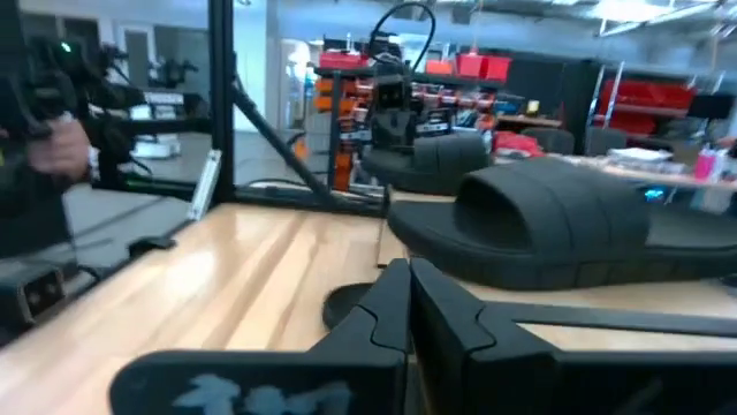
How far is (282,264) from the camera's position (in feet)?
1.69

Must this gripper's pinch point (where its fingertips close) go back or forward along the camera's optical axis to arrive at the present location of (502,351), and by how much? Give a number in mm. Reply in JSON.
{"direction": "back", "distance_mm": 53}

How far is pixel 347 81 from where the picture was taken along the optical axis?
2.37 m

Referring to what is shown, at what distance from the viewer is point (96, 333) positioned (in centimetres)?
34.8

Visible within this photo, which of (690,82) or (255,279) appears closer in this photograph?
(255,279)

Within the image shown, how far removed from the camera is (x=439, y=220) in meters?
0.23

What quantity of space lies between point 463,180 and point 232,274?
34.1 centimetres

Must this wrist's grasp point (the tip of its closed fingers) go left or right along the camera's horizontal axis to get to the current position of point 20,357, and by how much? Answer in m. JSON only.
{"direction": "left", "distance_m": 0.305}

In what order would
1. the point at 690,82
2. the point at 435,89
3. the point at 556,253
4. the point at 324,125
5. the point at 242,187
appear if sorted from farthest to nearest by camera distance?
1. the point at 690,82
2. the point at 324,125
3. the point at 435,89
4. the point at 242,187
5. the point at 556,253

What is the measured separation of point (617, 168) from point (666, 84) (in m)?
2.34

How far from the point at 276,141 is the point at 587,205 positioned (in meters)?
0.60

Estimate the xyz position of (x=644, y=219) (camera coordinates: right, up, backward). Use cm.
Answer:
(15.2, -0.6, -20.4)

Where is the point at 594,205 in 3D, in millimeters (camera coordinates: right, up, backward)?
(123, 1, -203)

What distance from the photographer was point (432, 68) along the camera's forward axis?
80.66 inches

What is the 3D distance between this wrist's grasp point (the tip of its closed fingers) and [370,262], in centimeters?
44.3

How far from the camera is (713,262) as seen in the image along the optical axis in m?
0.23

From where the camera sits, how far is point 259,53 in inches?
167.88

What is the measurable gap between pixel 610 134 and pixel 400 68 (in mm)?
3406

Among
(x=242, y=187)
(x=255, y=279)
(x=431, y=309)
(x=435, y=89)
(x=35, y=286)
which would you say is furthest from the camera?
(x=435, y=89)

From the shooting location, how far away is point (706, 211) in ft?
0.94

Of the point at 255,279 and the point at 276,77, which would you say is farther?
the point at 276,77

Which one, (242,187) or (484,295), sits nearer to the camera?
(484,295)

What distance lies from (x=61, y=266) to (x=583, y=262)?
46.7cm

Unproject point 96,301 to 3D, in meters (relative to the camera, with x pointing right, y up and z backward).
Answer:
(-0.291, -0.100, -0.393)

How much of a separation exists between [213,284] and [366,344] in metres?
0.44

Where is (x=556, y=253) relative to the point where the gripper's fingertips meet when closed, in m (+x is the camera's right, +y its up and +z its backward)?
(0.089, -0.005, -0.088)

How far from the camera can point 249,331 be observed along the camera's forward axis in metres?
0.37
